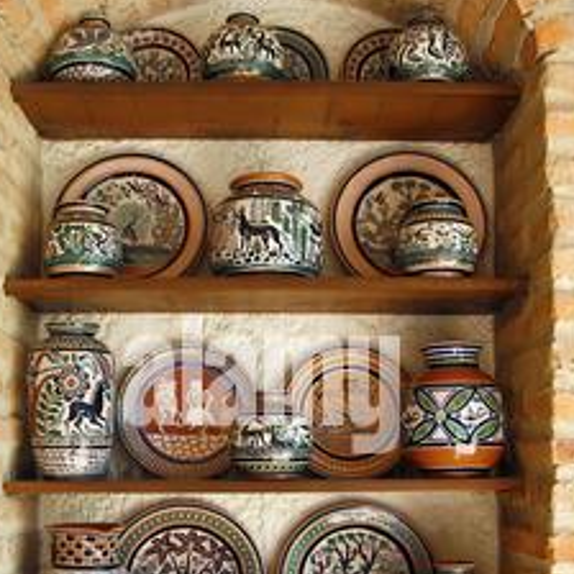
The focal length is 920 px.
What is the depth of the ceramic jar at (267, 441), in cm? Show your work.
Endpoints: (273, 392), (273, 479)
True span ~ 15.9 cm
Apparent span = 479 - 392 = 87 px
Distance from the camera = focal length * true span / apparent span = 920 * 15.9 / 87 = 168.1 cm
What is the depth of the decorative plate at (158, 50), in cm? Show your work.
Endpoints: (131, 54), (200, 54)
True span ~ 14.6 cm
Apparent span = 200 - 131 = 69 px
Distance from the camera = focal length * true span / apparent span = 920 * 14.6 / 69 = 194.7 cm
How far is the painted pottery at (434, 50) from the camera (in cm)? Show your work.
Endpoints: (388, 57), (468, 57)
True span ~ 15.1 cm
Apparent span = 468 - 388 = 80 px
Distance from the camera = focal length * true span / apparent span = 920 * 15.1 / 80 = 173.7 cm
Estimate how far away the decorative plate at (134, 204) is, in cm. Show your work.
Endpoints: (55, 210), (207, 210)
True span ~ 31.8 cm
Apparent span = 207 - 55 = 152 px
Distance from the camera = focal length * true span / apparent span = 920 * 31.8 / 152 = 192.5 cm
